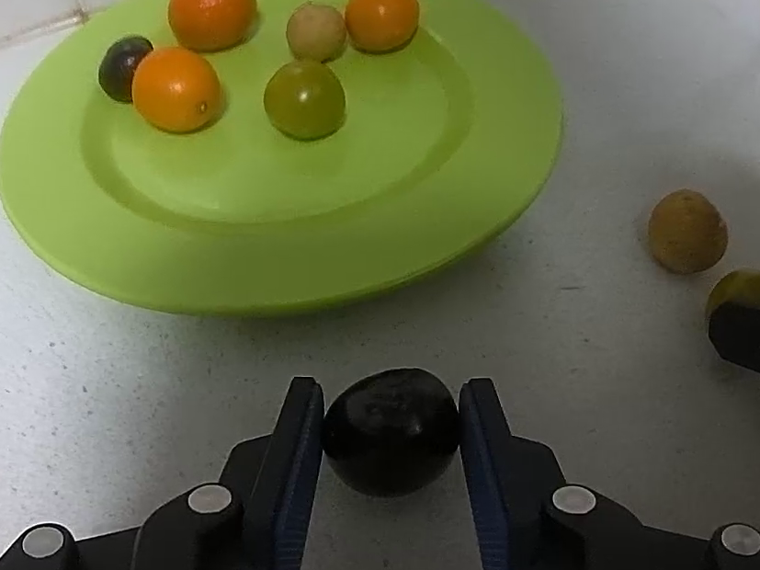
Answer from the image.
Which of the dark fruit at (389,433) and the green plate is the camera farther from? Answer in JSON.
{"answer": "green plate"}
How far should the jaws open to grab the dark fruit at (389,433) (centimetres)? Answer in JSON.
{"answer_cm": 2.9}
Is the green fruit at (302,93)'s width bigger than 4 centimeters? Answer in JSON.
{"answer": false}
